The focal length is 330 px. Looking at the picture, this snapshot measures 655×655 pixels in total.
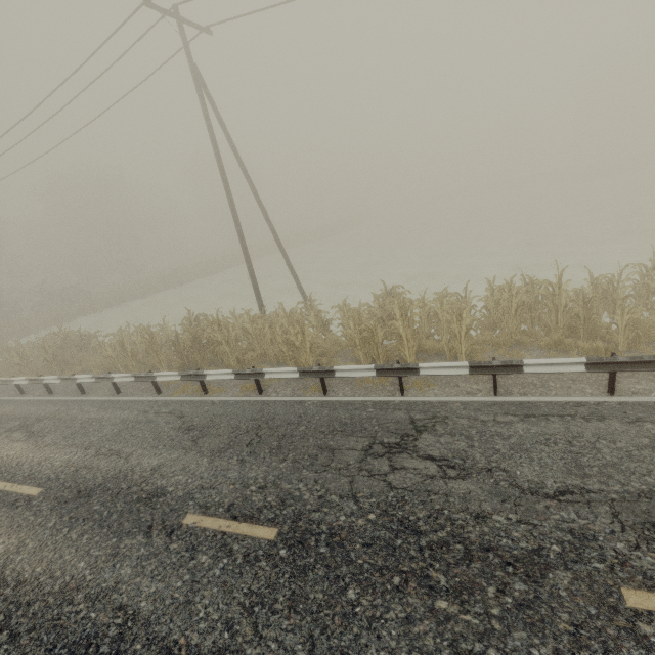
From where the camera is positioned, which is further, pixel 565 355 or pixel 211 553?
pixel 565 355

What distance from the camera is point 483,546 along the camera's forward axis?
4082mm

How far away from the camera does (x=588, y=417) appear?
226 inches

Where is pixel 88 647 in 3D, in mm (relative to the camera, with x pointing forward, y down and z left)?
(4027, 3933, 2939)

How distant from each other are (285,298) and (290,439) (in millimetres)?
16394

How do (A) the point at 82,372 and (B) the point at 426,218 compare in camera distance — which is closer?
(A) the point at 82,372

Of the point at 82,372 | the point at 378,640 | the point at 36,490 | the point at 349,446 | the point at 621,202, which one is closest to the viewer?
the point at 378,640

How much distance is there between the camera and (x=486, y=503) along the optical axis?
4.61 meters

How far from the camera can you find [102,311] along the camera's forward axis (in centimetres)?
3153

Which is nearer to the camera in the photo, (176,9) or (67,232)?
(176,9)

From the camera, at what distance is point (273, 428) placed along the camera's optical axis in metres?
7.41

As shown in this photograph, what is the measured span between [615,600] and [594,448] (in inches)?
90.9

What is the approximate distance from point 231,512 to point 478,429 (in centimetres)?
455

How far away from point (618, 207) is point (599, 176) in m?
23.9

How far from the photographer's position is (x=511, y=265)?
712 inches

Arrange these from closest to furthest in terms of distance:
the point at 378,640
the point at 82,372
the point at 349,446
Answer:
1. the point at 378,640
2. the point at 349,446
3. the point at 82,372

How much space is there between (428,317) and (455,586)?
7.84m

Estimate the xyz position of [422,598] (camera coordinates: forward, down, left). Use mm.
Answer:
(3715, 3071, -1074)

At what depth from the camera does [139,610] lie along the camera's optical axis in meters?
4.29
